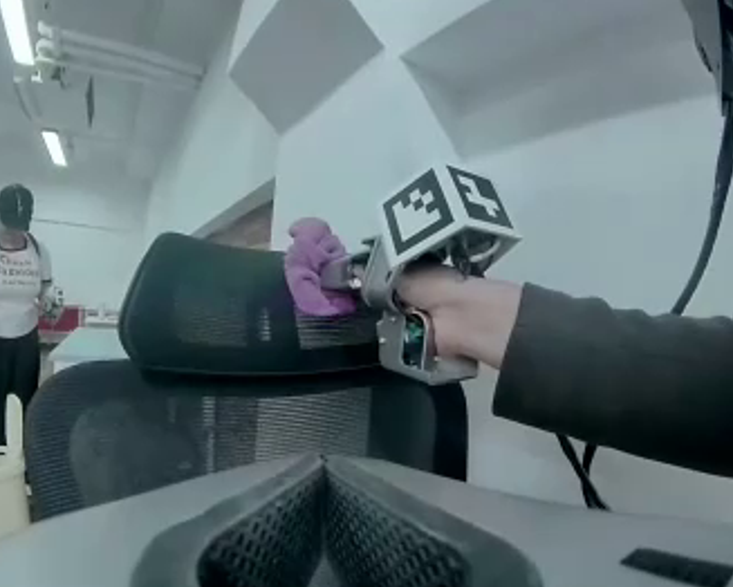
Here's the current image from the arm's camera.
- straight-line distance the point at (149, 122) to the point at (90, 438) (cm): 429
- point-to-point distance the point at (218, 171)–the point at (202, 135) (cm): 69
- the point at (534, 252) z-depth (cm): 52
- depth of the point at (218, 171) (cm): 152
